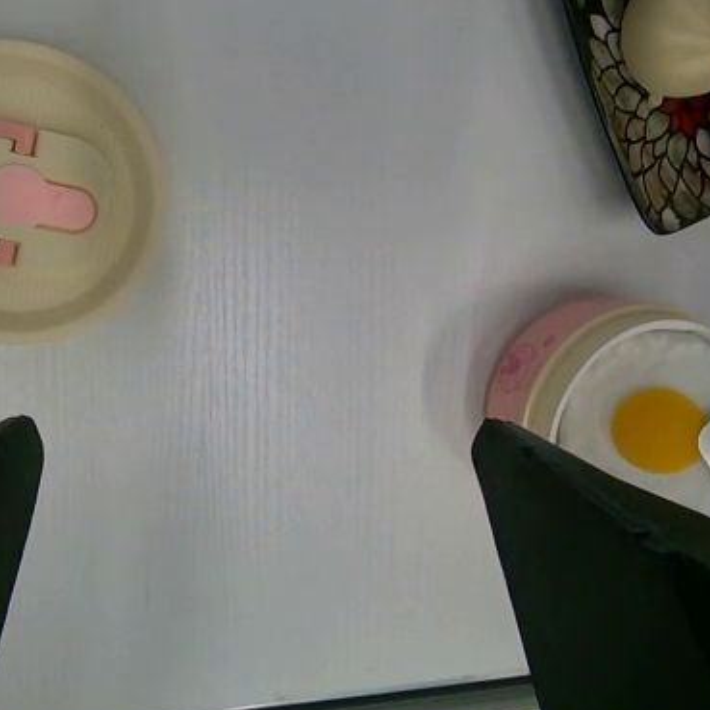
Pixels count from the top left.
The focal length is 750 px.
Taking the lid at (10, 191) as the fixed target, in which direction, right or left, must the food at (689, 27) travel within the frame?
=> left
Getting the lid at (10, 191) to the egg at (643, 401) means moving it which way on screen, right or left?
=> right
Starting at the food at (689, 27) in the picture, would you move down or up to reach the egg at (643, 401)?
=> down
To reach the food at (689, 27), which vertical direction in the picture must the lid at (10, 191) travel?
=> up
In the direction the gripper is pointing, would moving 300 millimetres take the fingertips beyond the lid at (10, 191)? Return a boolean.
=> true
